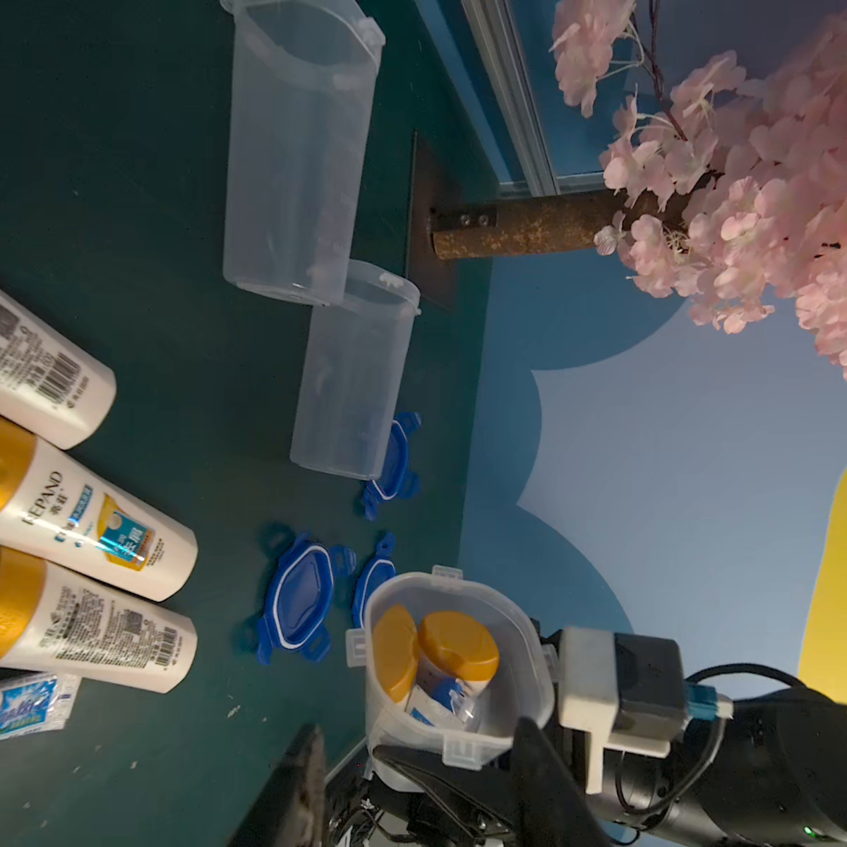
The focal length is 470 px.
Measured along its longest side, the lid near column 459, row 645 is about 4 cm.
